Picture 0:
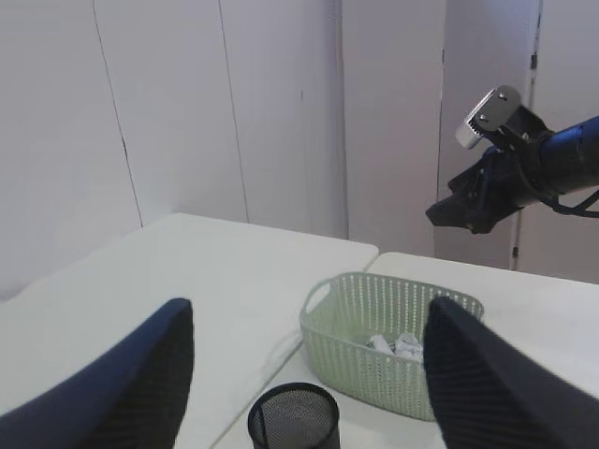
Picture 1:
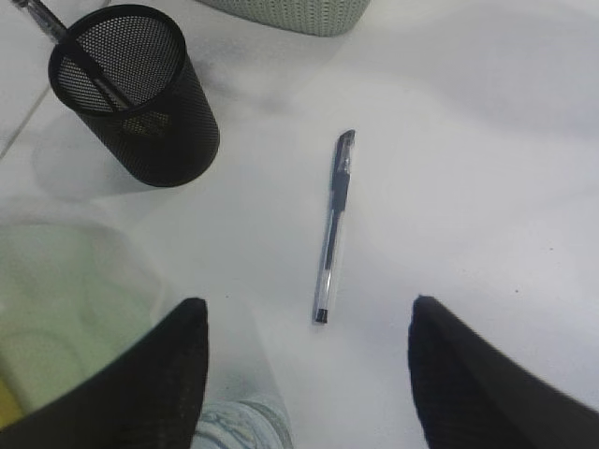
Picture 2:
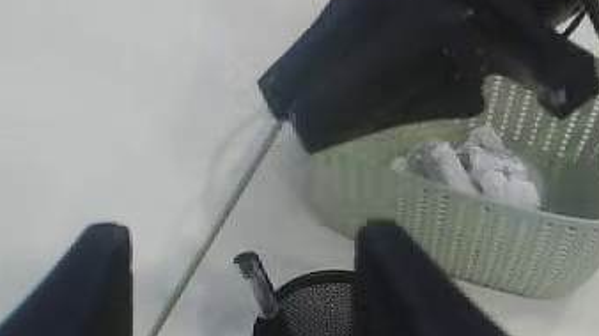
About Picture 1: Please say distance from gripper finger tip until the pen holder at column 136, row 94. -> about 28.8 cm
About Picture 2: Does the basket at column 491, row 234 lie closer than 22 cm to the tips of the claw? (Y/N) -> N
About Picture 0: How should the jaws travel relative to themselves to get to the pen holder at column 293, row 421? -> 1.1 cm left, 29.2 cm down, 25.5 cm forward
